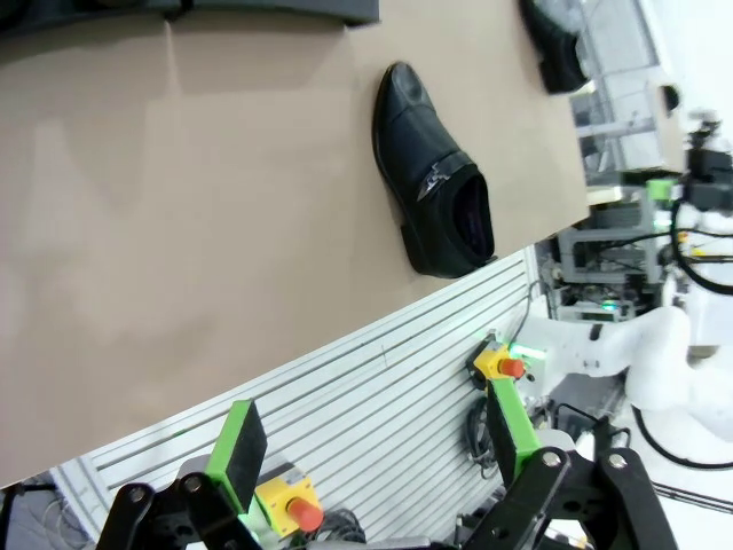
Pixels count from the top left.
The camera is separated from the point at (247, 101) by 37.3 centimetres.
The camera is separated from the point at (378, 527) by 69.3 centimetres.
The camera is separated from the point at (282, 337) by 41.1 centimetres.
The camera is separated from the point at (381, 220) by 48.9 centimetres.
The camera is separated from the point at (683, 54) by 256.8 centimetres.
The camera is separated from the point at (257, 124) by 38.2 centimetres.
